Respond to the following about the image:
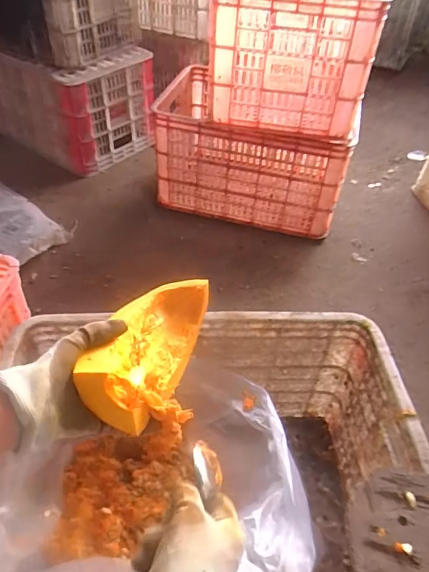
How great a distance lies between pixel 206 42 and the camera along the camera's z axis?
55.47 inches

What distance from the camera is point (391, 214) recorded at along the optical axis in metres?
1.396

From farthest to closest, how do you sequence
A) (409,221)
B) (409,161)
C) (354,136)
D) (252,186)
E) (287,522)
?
(409,161), (409,221), (252,186), (354,136), (287,522)

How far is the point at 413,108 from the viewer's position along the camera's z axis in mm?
2078

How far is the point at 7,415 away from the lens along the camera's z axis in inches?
14.54

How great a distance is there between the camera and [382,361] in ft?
2.033

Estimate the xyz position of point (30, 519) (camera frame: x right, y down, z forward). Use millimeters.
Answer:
(-230, 293, 562)

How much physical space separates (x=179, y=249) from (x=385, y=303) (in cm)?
54.8

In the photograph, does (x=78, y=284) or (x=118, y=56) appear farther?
(x=118, y=56)

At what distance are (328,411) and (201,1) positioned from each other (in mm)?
1256

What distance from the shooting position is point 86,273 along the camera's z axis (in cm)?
109.3

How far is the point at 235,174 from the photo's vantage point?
1.197 m

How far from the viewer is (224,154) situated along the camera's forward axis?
1160 mm

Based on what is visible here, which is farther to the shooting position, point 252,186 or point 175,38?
point 175,38

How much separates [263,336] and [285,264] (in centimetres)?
52.2

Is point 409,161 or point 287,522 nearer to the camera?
point 287,522

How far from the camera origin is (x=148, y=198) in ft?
4.361

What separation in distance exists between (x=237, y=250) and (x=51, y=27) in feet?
2.544

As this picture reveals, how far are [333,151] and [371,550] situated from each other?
896 mm

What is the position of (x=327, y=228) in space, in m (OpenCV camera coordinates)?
(0.302, -0.152, 1.199)

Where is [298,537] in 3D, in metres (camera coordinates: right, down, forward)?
(0.085, 0.254, 0.453)

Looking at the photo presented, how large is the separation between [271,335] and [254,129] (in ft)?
1.990

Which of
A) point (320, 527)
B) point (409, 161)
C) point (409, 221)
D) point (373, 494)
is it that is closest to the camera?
point (373, 494)
